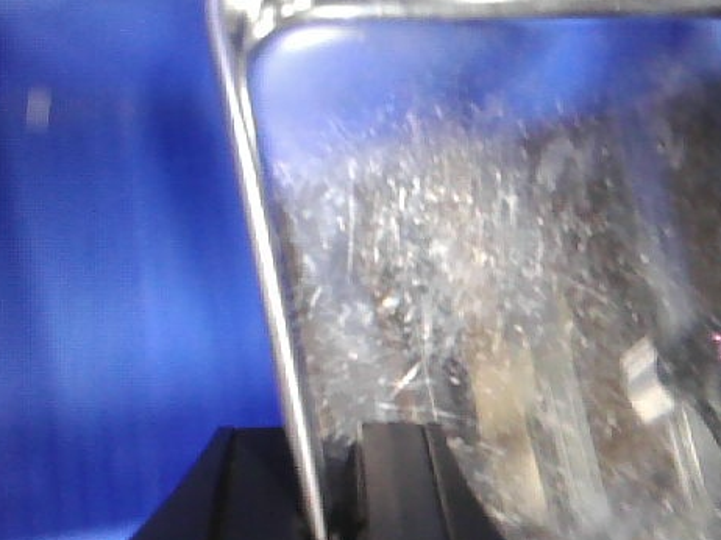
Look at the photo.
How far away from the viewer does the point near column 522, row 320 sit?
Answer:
Approx. 17.7 centimeters
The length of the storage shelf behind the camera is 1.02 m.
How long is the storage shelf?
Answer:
1.02 m
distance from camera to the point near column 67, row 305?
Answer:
Approx. 62.2 centimeters
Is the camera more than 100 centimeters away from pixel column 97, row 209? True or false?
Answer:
False
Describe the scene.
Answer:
A shiny silver rim separates a plain blue area on the left from a scratched, reflective surface with brown and grey tones on the right. Dark gripper fingers reach in from the bottom, and a blurry dark and white item sits at the right edge. The whole photo is rather blurry.
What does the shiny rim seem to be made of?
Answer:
It seems to be made of polished metal.
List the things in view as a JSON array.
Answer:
["blue surface", "shiny silver rim", "scratched, reflective surface", "dark gripper fingers", "blurry dark and white item"]
